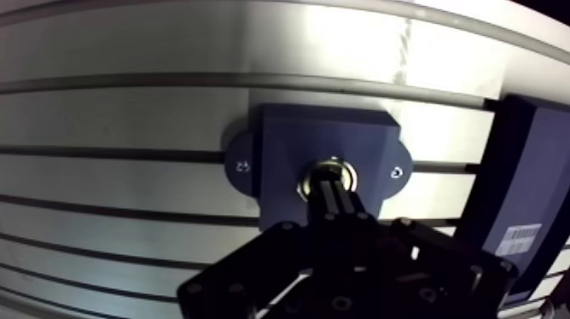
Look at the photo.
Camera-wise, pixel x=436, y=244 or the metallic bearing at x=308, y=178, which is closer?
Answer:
Pixel x=436, y=244
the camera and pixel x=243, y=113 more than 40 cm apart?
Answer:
No
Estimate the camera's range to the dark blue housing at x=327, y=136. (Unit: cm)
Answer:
17.3 cm
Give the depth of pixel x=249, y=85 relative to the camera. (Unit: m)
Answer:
0.186 m
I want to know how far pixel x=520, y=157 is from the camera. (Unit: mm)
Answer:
176 mm
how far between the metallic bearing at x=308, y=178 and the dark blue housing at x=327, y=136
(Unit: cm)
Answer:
2.6 cm
